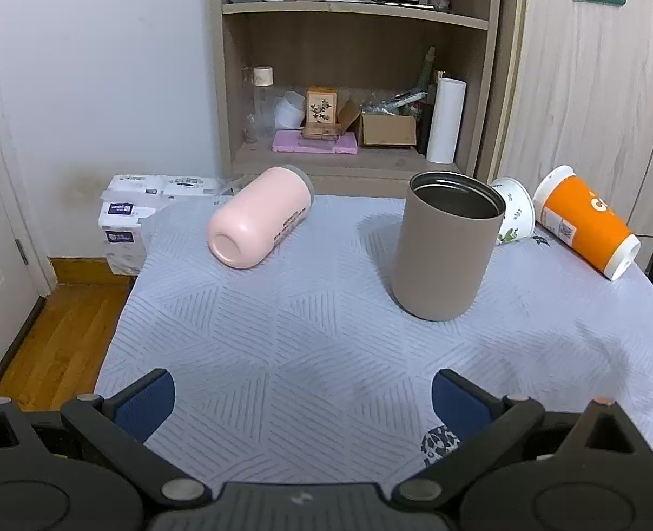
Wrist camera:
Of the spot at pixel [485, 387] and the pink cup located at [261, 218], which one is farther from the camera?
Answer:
The pink cup located at [261, 218]
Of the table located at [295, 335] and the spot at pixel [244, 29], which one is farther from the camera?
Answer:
The spot at pixel [244, 29]
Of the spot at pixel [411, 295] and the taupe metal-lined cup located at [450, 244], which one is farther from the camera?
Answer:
The spot at pixel [411, 295]
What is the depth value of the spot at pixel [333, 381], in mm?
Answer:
Around 274 mm
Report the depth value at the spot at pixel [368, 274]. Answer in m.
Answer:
Around 0.372 m
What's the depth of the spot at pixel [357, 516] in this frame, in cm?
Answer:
Around 5.3 cm
